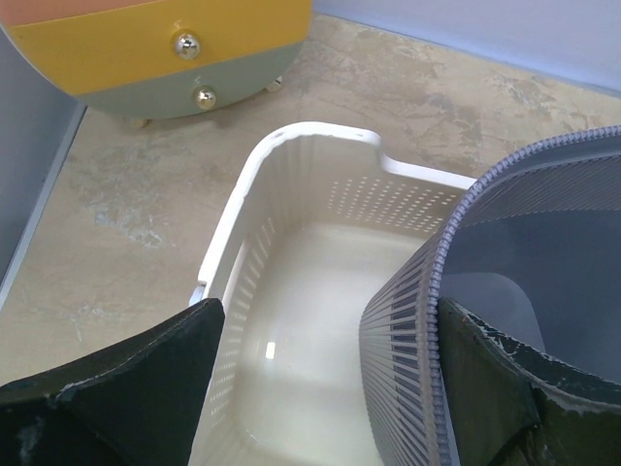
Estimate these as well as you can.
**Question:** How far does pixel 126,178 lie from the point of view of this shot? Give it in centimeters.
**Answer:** 46.5 centimeters, roughly.

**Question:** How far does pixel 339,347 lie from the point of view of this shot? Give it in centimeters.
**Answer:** 42.9 centimeters, roughly.

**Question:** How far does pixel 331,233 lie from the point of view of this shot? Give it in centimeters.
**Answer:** 45.7 centimeters, roughly.

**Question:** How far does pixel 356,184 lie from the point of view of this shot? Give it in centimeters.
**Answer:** 34.5 centimeters, roughly.

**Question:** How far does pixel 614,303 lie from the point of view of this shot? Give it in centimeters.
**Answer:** 32.2 centimeters, roughly.

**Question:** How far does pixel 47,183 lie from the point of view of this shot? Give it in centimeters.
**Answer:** 47.6 centimeters, roughly.

